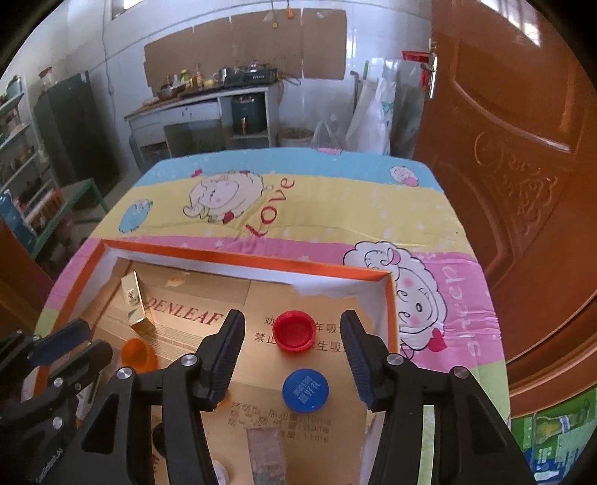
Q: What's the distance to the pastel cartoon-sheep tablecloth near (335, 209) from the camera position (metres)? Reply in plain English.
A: The z-distance from the camera to the pastel cartoon-sheep tablecloth near (335, 209) is 0.261 metres.
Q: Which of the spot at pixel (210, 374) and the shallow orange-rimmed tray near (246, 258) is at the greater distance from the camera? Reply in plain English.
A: In terms of distance to the camera, between the spot at pixel (210, 374) and the shallow orange-rimmed tray near (246, 258) the larger belongs to the shallow orange-rimmed tray near (246, 258).
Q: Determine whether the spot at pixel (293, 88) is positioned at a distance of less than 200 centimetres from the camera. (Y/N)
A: Y
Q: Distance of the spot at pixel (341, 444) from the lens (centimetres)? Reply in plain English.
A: Along the camera's viewing axis, the spot at pixel (341, 444) is 10.9 centimetres out.
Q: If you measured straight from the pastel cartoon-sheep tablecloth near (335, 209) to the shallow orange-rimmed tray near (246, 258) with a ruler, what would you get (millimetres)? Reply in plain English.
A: From the pastel cartoon-sheep tablecloth near (335, 209) to the shallow orange-rimmed tray near (246, 258) it is 133 millimetres.
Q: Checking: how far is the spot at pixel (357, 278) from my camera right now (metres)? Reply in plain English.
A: The range from the camera to the spot at pixel (357, 278) is 0.167 metres.
